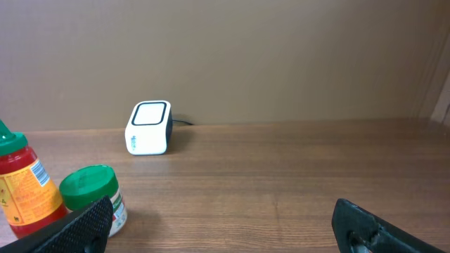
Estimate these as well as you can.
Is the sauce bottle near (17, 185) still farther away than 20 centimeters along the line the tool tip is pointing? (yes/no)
No

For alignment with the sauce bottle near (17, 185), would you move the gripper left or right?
Left

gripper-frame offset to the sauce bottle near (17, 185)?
Left 23.9 centimeters, down 10.2 centimeters, forward 13.6 centimeters

